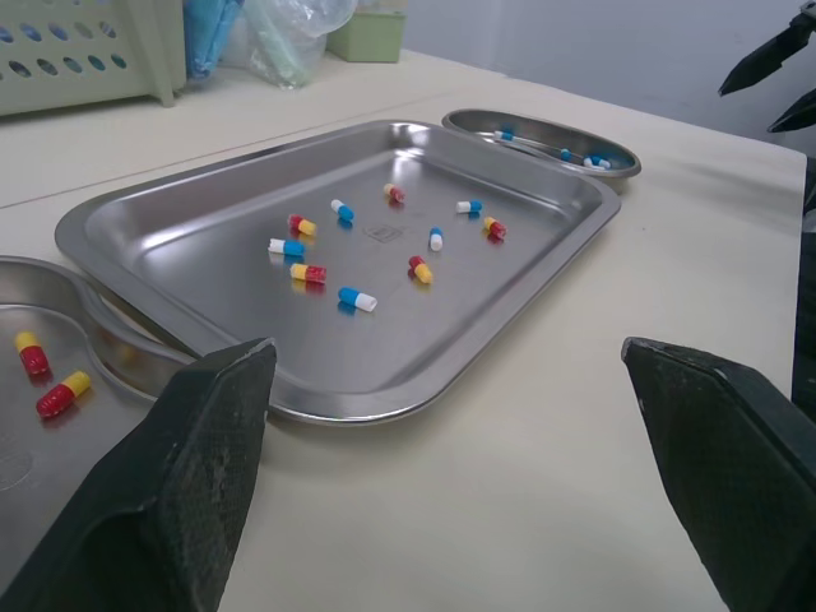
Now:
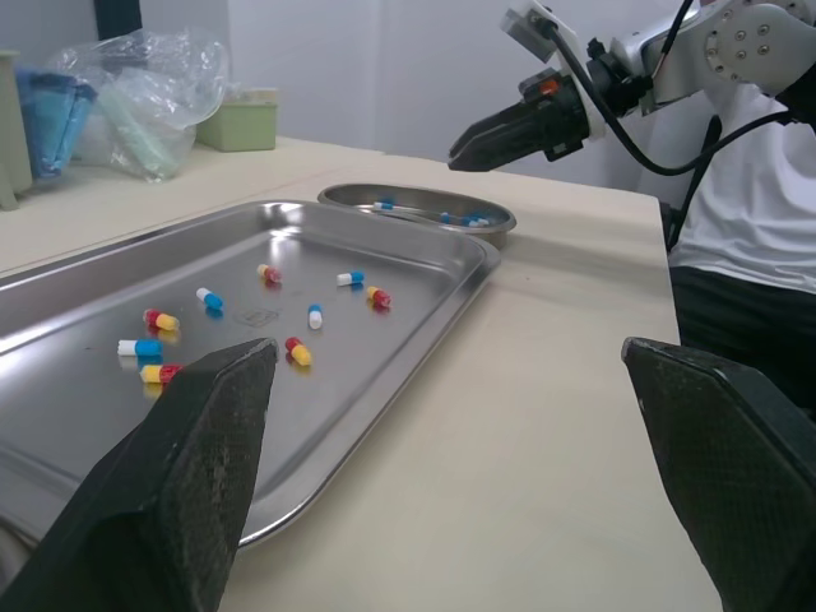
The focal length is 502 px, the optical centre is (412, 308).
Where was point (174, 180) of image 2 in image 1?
[304, 88]
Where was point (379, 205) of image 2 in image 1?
[499, 135]
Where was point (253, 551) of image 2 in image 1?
[381, 429]
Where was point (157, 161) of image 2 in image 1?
[291, 68]
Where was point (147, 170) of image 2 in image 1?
[281, 76]
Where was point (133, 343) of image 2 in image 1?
[282, 242]
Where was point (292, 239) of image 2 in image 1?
[415, 160]
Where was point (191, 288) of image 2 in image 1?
[326, 199]
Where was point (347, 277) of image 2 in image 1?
[466, 205]
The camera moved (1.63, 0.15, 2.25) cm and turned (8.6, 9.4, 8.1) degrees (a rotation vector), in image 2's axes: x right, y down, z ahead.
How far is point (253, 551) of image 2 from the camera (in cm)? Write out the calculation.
Match in image 1: (381, 429)
Lens distortion: small
With the camera's turn undone = (381, 429) rotated by (-8.6, -9.4, -8.1) degrees = (318, 526)
Shift in x = 318 - 253 = 65 px
Pixels from centre = 318 - 412 = -94 px
Depth = (focal length · move right - pixels from centre · move ahead) / shift = (502 · 1.63 - (-94) · 2.25) / 65 = (818.26 - (-211.5)) / 65 = 1029.76 / 65 = 15.8 cm
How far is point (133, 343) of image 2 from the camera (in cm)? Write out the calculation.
Match in image 1: (282, 242)
Lens distortion: small
With the camera's turn undone = (282, 242) rotated by (-8.6, -9.4, -8.1) degrees = (187, 342)
Shift in x = 187 - 133 = 54 px
Pixels from centre = 187 - 412 = -225 px
Depth = (focal length · move right - pixels from centre · move ahead) / shift = (502 · 1.63 - (-225) · 2.25) / 54 = (818.26 - (-506.25)) / 54 = 1324.51 / 54 = 24.5 cm
